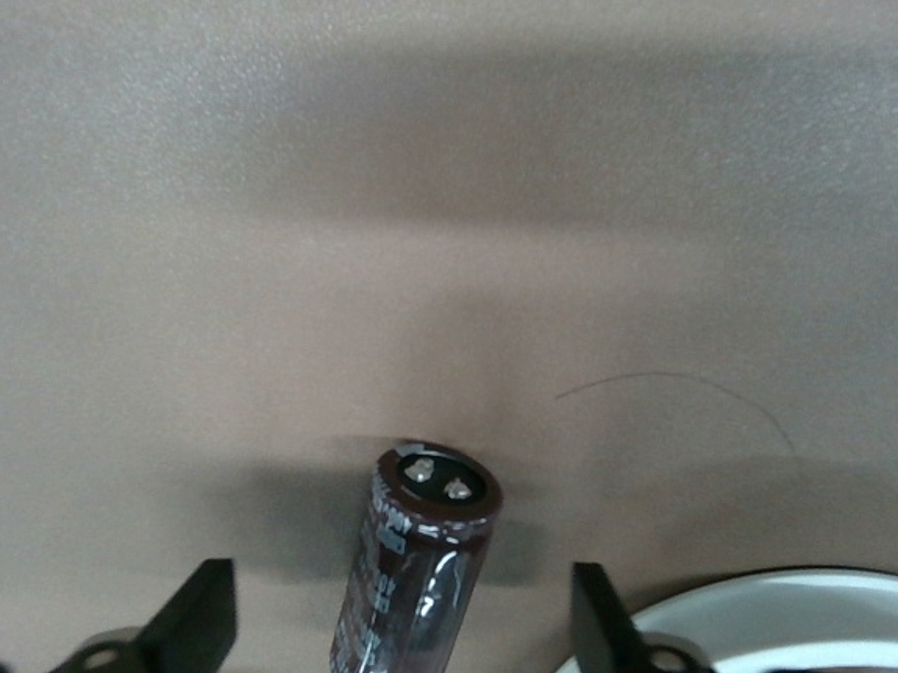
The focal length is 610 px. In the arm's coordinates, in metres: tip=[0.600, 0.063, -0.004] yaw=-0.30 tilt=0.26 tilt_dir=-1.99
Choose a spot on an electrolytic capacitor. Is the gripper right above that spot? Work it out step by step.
Electrolytic capacitor: at (422, 591)
Going straight down, the gripper lands at: (402, 597)
Gap right in the image ≈ 0.007 m
Gap up in the image ≈ 0.023 m
Image right, in the arm's axes = (cos(yaw), sin(yaw)) = (cos(-0.30), sin(-0.30)) = (0.955, -0.296)
Image up, in the arm's axes = (-sin(yaw), cos(yaw)) = (0.296, 0.955)
Move = gap right × image right + gap up × image up = 0.007 × (0.955, -0.296) + 0.023 × (0.296, 0.955) = (0.013, 0.020) m
Goal = tip + move = (0.600, 0.063) + (0.013, 0.020) = (0.613, 0.083) m
Distance to move = √(0.013² + 0.020²) = 0.024 m
Lined up (within 0.02 m)? 0.024 ≥ 0.02, so no
